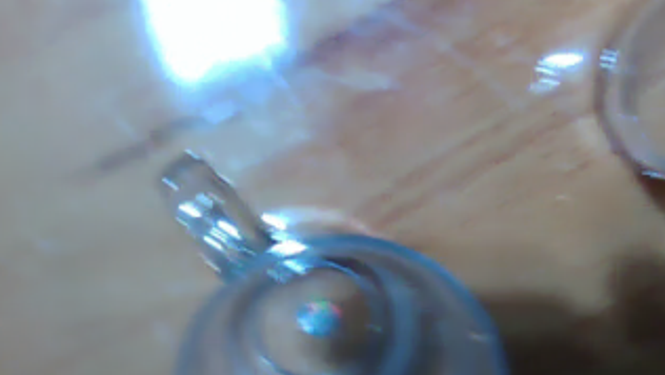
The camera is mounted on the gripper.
Q1. Pixel [97, 363] — depth? Roughly is fine.
A1. 386 millimeters

Q2. Pixel [291, 371] to pixel [236, 211], how far? Roughly is fine.
A2. 69 millimeters

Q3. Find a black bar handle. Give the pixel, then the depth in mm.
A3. no black bar handle in view

Q4. Is a mug in the frame?
A4. yep

